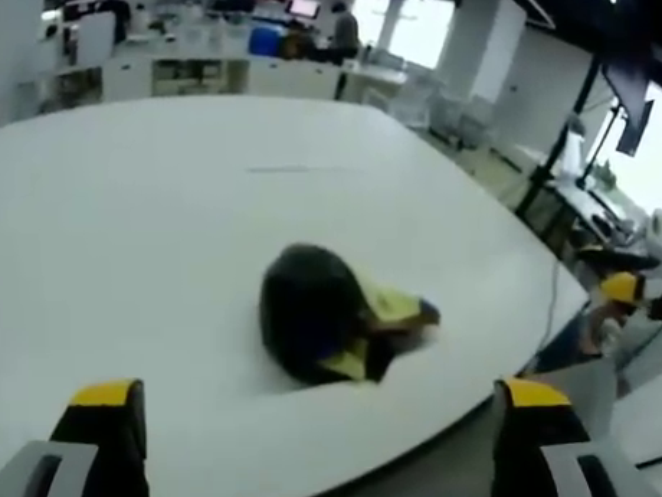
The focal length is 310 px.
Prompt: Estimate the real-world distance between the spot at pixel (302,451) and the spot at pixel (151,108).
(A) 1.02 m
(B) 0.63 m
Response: (A)

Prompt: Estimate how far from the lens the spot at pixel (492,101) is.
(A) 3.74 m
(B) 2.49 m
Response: (A)

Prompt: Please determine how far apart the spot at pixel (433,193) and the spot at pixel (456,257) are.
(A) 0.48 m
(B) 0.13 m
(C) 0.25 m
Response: (C)

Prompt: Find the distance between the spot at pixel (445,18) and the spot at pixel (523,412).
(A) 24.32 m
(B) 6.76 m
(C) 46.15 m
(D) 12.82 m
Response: (B)

